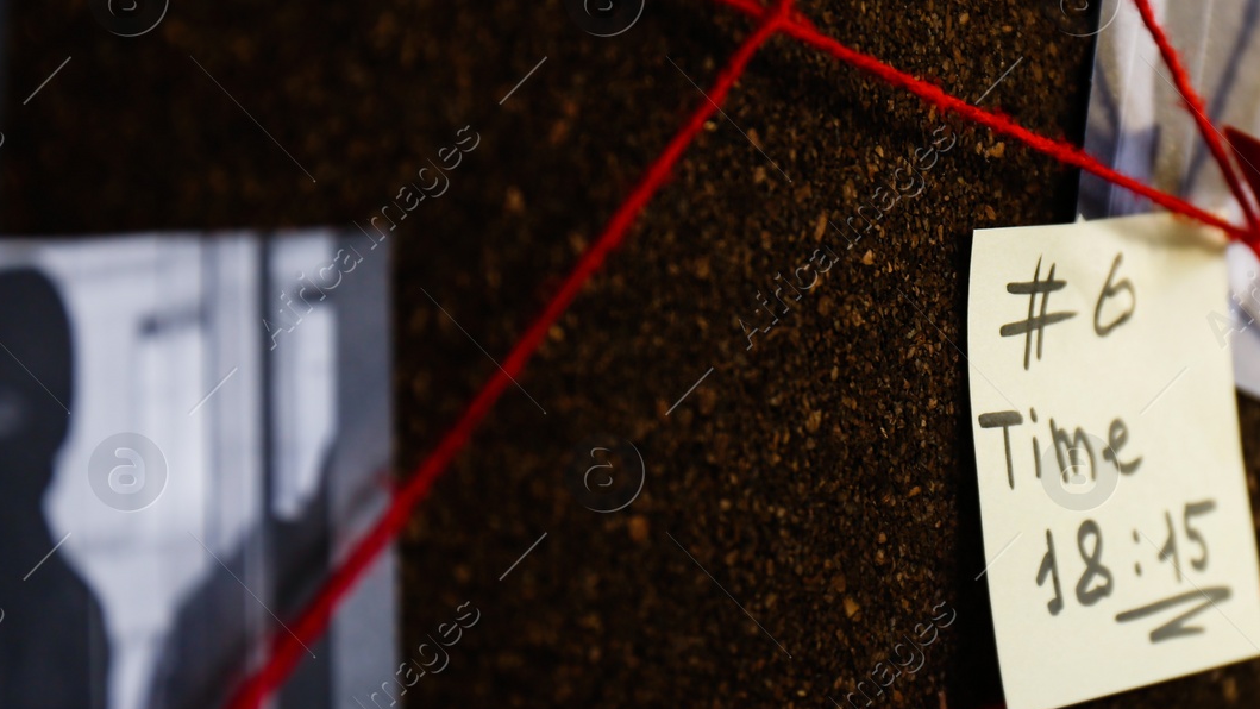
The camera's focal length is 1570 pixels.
* **the handwritten note at column 1109, row 457 actual length:** 7.4cm
* **the handwritten note at column 1109, row 457 to the taped photo at column 1252, row 63 straight line:** 7.5cm
